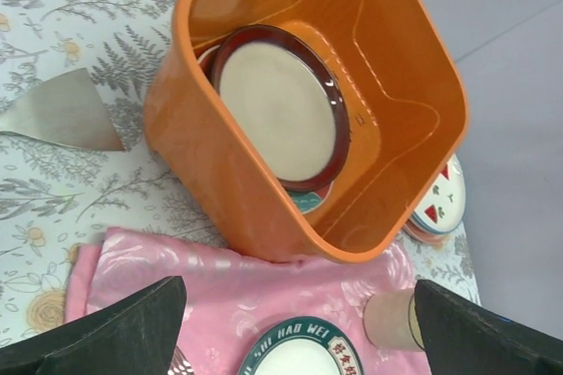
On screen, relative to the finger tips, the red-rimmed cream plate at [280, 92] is higher.
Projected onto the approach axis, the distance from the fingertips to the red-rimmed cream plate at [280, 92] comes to 359mm.
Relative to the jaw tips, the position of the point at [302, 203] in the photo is higher.
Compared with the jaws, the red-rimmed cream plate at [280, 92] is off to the left.
